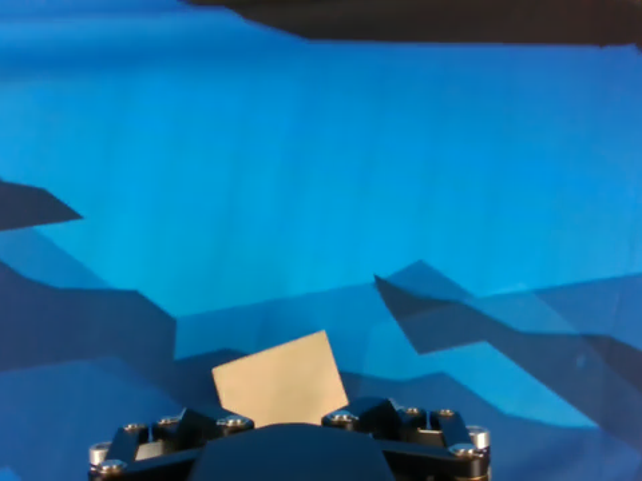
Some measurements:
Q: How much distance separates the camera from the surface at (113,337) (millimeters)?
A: 356 mm.
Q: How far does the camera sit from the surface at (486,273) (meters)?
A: The surface at (486,273) sits about 0.37 m away.
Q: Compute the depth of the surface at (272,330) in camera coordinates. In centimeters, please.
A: Depth: 36 cm.
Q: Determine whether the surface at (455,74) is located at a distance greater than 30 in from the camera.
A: no
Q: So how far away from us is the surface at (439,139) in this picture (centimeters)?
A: Maybe 39 cm.
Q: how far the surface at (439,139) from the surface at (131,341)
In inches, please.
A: It comes to 9 in.
